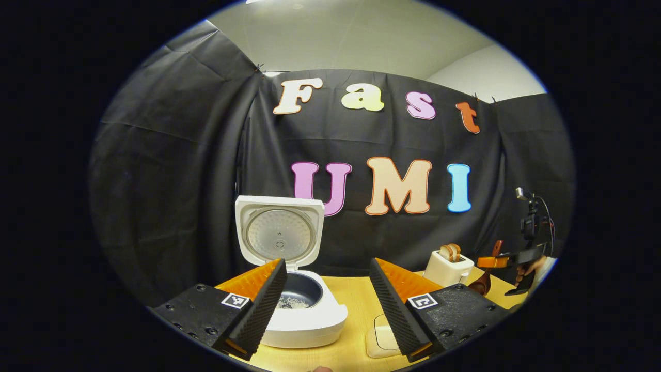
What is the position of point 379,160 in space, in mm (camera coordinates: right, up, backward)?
(224, 142, -719)

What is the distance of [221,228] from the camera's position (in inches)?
25.58

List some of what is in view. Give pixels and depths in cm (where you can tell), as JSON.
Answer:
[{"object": "spoon bowl", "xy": [481, 287]}, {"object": "white toaster", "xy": [447, 265], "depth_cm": 39.9}, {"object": "light wooden worktop", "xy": [357, 309], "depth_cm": 40.8}, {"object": "dark inner pot", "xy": [298, 295], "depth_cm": 43.6}, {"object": "white rice cooker", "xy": [305, 321]}]

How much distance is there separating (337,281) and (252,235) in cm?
47.0

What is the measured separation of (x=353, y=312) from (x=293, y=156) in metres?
0.815

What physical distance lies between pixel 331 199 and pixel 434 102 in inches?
34.37

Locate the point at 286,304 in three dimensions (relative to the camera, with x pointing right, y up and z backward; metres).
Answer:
(-0.132, -0.401, -0.375)

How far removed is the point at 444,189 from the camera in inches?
26.88

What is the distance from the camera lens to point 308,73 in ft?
2.718

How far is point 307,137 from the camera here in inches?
31.68

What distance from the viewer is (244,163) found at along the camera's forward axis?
77.8 centimetres

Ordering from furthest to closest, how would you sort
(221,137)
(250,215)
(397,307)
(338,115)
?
(338,115)
(221,137)
(250,215)
(397,307)

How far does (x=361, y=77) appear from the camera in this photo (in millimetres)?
769

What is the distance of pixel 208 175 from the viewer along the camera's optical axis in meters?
0.575

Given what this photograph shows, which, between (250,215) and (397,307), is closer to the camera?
(397,307)

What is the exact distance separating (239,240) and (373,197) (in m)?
0.576

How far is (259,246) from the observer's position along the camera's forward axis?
1.376 feet

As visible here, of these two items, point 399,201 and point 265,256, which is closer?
point 265,256
